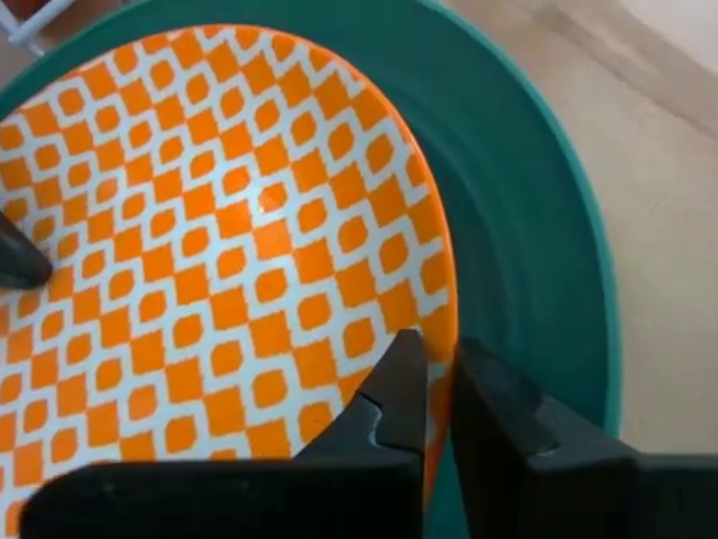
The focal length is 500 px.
Looking at the picture, would you say the teal plate near (434, 67) is left or right of the orange-patterned plate near (207, 172)?
[A] left
[B] right
Answer: [B]
Using the orange-patterned plate near (207, 172) as the anchor, which vertical direction in the image is the teal plate near (434, 67)? Select up or down.
[A] down
[B] up
Answer: [B]
